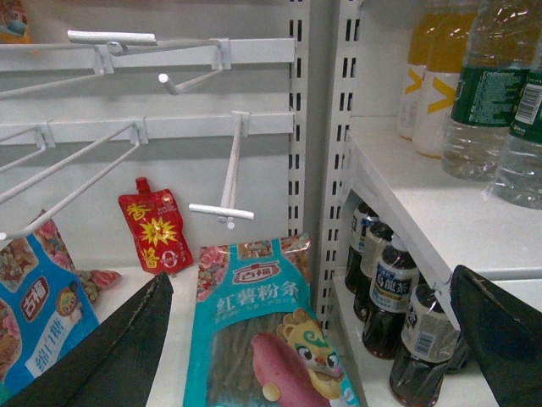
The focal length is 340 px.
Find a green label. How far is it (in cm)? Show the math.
Location: (488, 92)
Opposite edges: (487, 126), (491, 69)
Apparent span = √((491 − 487)² + (126 − 69)²) = 57 px
Physical span ≈ 5.4 cm
Distance = focal length × physical span / apparent span = 340 × 5.4 / 57 = 32.2 cm
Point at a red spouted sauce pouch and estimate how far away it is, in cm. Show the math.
Location: (153, 216)
Opposite edges: (139, 178), (173, 273)
Apparent span = √((173 − 139)² + (273 − 178)²) = 101 px
Physical span ≈ 17.8 cm
Distance = focal length × physical span / apparent span = 340 × 17.8 / 101 = 59.9 cm
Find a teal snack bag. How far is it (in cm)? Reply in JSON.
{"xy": [262, 352], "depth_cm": 41.0}
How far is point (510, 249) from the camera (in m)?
0.266
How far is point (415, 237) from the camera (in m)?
0.299
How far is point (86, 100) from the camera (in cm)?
47.3
